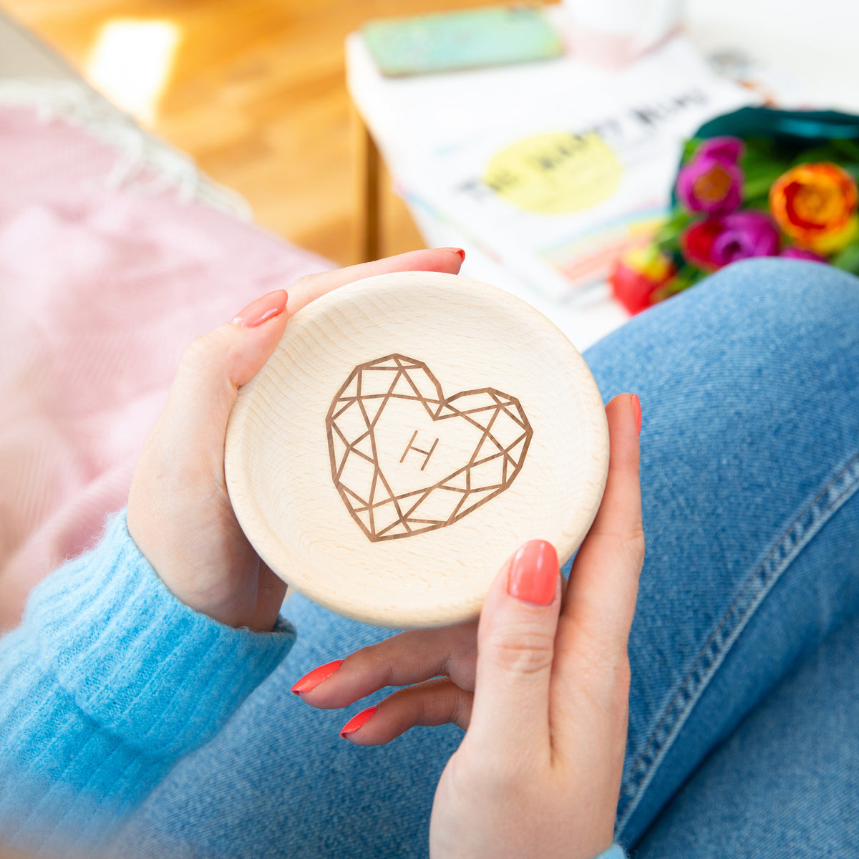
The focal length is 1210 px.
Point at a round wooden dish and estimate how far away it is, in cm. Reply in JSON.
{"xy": [414, 447], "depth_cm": 33.4}
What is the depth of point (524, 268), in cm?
49.3
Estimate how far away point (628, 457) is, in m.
0.313
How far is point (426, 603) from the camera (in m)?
0.300
